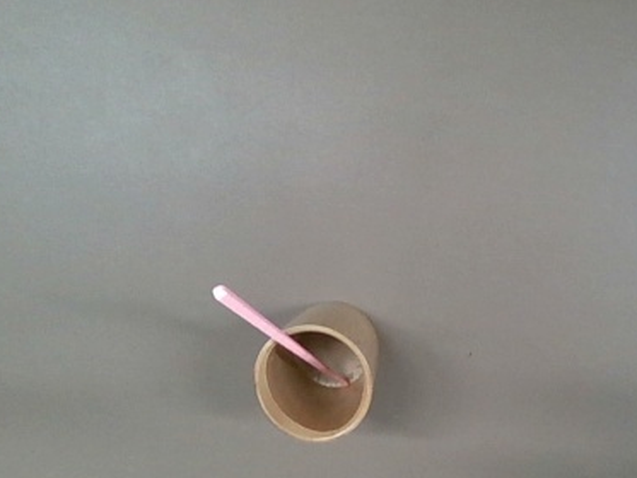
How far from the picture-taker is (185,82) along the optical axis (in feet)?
1.892

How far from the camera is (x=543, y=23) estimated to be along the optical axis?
0.534m

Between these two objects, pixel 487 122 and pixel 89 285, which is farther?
pixel 89 285

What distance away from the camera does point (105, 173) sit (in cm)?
59.2

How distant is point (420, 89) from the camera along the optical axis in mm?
551

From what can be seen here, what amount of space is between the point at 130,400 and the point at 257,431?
0.384 feet

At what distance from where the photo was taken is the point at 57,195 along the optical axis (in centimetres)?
59.9

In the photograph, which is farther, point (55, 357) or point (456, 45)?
point (55, 357)

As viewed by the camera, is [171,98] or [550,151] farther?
[171,98]

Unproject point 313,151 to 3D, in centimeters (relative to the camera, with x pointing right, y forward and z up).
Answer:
(-0.3, 56.7, 7.3)

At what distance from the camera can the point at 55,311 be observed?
60.7cm

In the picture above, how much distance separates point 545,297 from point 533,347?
4.5 cm

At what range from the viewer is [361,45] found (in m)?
0.555

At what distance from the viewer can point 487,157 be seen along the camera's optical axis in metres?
0.548

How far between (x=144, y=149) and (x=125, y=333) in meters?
0.162

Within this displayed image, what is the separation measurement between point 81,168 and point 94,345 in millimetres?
155

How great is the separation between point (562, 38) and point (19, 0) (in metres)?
0.445

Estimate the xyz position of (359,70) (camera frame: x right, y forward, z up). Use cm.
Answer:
(3.5, 55.7, 13.7)

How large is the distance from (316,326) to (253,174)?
0.164 m

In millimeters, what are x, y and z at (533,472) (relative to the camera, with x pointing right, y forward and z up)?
(193, 561, -209)

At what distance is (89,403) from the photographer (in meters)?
0.610
